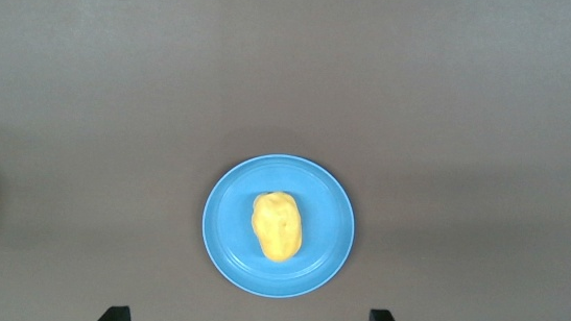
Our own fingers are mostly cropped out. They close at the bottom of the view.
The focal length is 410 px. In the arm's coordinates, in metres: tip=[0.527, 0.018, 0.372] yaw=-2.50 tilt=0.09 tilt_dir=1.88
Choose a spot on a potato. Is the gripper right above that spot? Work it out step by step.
Potato: at (278, 226)
Where the gripper would land: (276, 162)
Error right in the picture ≈ 0.003 m
Error up in the picture ≈ -0.072 m
Picture right, in the arm's axes = (cos(yaw), sin(yaw)) = (cos(-2.50), sin(-2.50)) = (-0.801, -0.598)
Picture up, in the arm's axes = (-sin(yaw), cos(yaw)) = (0.598, -0.801)
Move = error right × picture right + error up × picture up = 0.003 × (-0.801, -0.598) + (-0.072) × (0.598, -0.801) = (-0.045, 0.056) m
Goal = tip + move = (0.527, 0.018) + (-0.045, 0.056) = (0.482, 0.074) m
Length of the move = √((-0.045)² + 0.056²) = 0.072 m
Lined up (within 0.02 m)? 0.072 ≥ 0.02, so no
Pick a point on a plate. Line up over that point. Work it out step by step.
Plate: at (227, 233)
Where the gripper would land: (276, 162)
Error right in the picture ≈ -0.068 m
Error up in the picture ≈ -0.098 m
Picture right, in the arm's axes = (cos(yaw), sin(yaw)) = (cos(-2.50), sin(-2.50)) = (-0.801, -0.598)
Picture up, in the arm's axes = (-sin(yaw), cos(yaw)) = (0.598, -0.801)
Move = error right × picture right + error up × picture up = -0.068 × (-0.801, -0.598) + (-0.098) × (0.598, -0.801) = (-0.004, 0.119) m
Goal = tip + move = (0.527, 0.018) + (-0.004, 0.119) = (0.523, 0.137) m
Length of the move = √((-0.004)² + 0.119²) = 0.119 m
Lined up to begin with (within 0.02 m)? 0.119 ≥ 0.02, so no
